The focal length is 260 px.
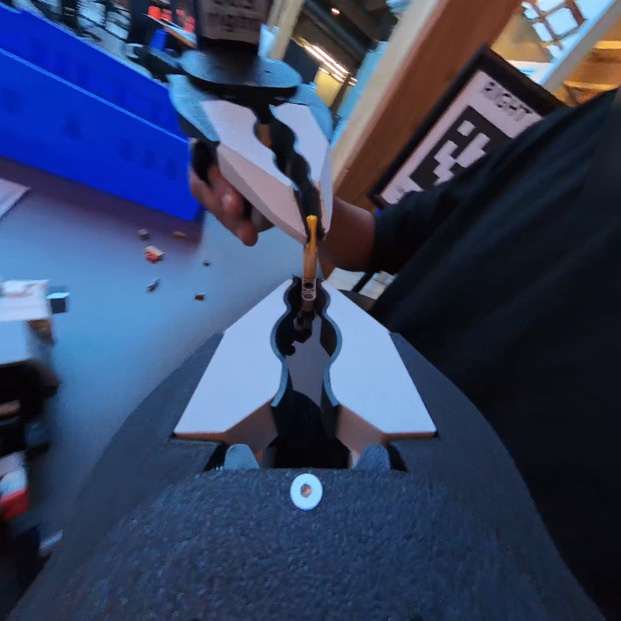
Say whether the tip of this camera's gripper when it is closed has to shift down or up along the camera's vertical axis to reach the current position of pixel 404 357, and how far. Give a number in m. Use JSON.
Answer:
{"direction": "down", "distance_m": 0.030}

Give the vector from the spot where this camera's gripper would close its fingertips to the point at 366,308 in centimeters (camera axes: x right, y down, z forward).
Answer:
(12.0, 1.0, 40.2)

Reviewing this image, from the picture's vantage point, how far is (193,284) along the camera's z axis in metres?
0.296

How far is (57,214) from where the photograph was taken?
0.267 meters

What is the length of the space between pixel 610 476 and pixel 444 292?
175mm

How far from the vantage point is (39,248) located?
232 mm

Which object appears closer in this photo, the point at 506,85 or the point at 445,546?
the point at 445,546

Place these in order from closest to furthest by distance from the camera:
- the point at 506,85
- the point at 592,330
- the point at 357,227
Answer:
the point at 592,330 → the point at 357,227 → the point at 506,85

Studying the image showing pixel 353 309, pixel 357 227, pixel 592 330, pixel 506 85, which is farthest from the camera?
pixel 506 85

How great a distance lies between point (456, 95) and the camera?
491 mm

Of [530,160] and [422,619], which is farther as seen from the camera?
[530,160]

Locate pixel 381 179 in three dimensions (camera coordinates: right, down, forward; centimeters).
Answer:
(16.7, -30.8, 61.1)

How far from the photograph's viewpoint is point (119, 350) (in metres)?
0.207

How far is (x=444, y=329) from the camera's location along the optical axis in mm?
271

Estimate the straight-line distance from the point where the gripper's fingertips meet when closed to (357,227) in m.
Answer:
0.297

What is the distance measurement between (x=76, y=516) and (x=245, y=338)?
5.7cm

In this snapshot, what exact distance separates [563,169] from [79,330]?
44.0 centimetres

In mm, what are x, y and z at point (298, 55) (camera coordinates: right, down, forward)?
(-222, -4805, 4909)

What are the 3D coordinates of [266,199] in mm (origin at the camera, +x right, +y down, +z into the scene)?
(-21, -52, 122)

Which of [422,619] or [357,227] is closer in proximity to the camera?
[422,619]

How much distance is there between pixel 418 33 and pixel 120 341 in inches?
32.36

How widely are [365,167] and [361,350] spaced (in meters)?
0.776

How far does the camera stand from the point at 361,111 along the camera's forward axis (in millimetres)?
722

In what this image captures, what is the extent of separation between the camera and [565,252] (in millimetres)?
207

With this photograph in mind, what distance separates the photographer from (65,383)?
0.572ft

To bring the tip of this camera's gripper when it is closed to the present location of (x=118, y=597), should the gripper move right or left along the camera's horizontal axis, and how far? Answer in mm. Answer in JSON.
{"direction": "left", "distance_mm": 28}

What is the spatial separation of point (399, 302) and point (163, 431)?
0.322m
